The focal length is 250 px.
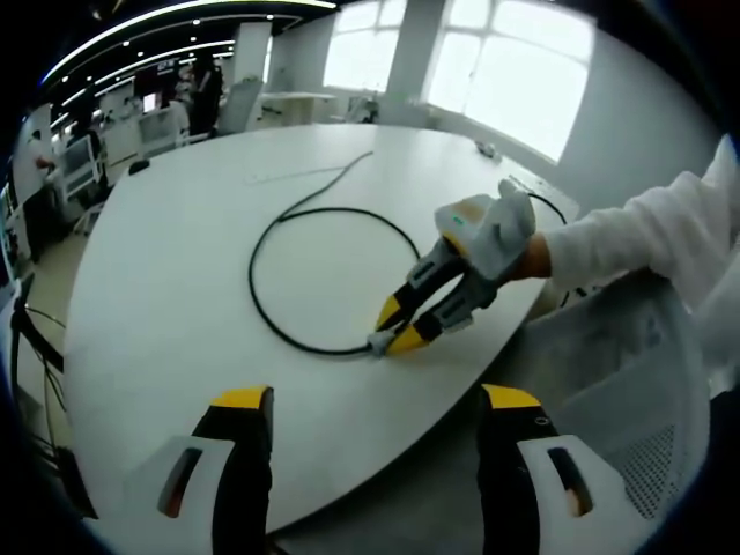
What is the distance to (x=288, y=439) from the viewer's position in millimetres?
176

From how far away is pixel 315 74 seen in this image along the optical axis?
3.250 metres

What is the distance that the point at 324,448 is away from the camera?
178 mm

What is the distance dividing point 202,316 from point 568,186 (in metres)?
2.502

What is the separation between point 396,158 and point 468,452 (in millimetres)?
832

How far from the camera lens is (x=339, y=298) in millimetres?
305

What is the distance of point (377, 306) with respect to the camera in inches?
12.10

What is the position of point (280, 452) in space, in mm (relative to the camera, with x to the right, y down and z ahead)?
(-82, 154, 165)

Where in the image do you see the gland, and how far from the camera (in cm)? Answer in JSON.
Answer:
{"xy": [378, 342], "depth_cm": 25.1}

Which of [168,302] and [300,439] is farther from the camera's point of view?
[168,302]

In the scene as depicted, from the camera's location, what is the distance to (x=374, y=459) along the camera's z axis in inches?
6.98

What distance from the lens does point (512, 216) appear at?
0.152m

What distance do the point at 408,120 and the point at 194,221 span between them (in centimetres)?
157.7

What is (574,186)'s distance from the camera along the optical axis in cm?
150.8

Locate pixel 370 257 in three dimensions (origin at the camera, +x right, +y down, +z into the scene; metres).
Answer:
(-0.004, -0.032, 0.374)

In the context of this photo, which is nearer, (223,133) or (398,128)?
(223,133)

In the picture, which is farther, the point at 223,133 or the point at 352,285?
the point at 223,133

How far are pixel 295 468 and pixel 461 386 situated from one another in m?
0.194
